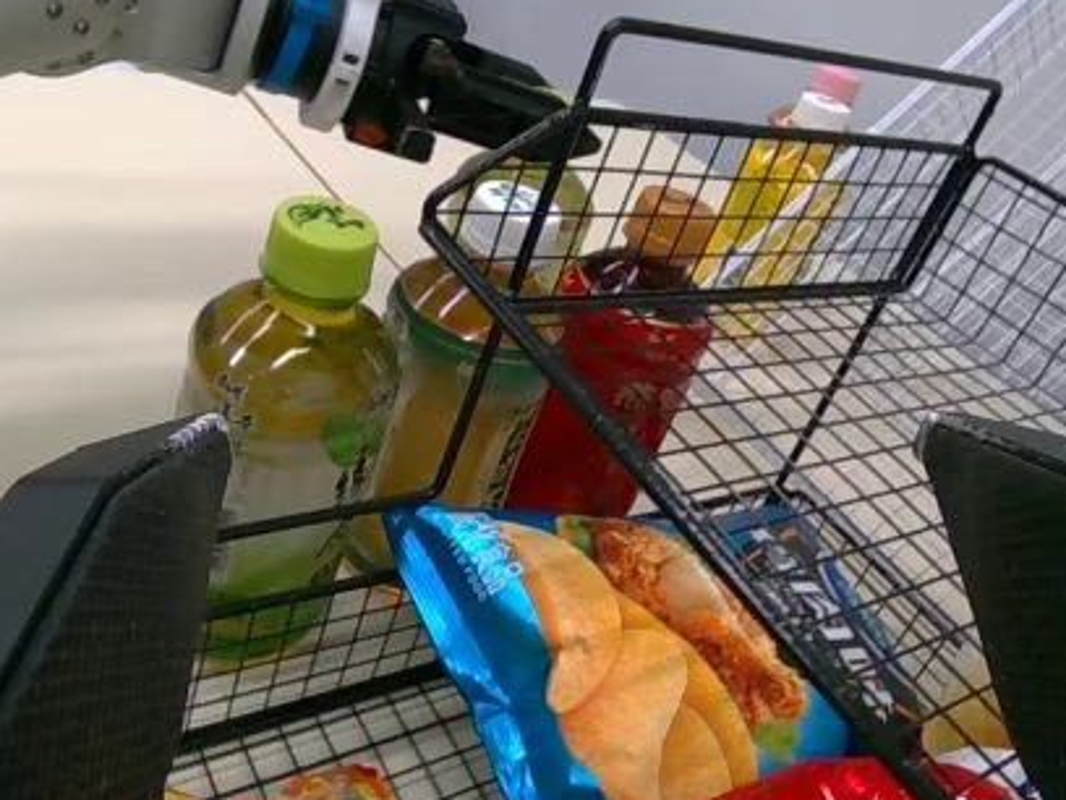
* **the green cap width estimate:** 2.8 cm
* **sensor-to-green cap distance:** 26.4 cm
